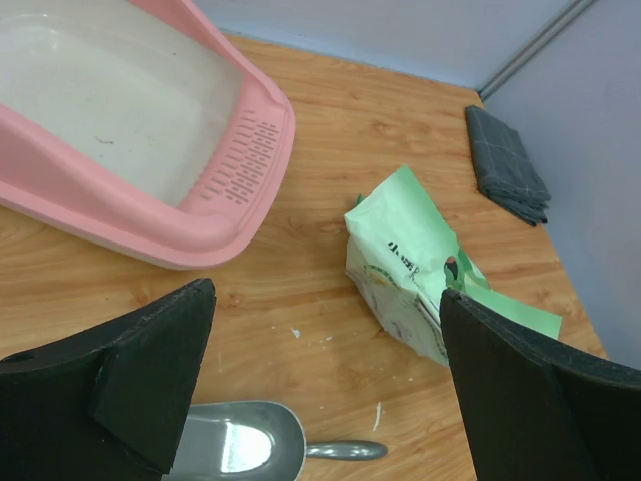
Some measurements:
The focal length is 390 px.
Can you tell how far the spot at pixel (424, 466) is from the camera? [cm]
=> approx. 46.1 cm
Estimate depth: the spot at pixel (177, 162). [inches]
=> approx. 18.6 in
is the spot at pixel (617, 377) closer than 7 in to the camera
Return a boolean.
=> true
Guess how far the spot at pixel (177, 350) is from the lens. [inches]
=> approx. 4.6 in
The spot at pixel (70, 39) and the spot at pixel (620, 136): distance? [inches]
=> approx. 36.2 in
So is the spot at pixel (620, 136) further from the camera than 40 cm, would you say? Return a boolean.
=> true
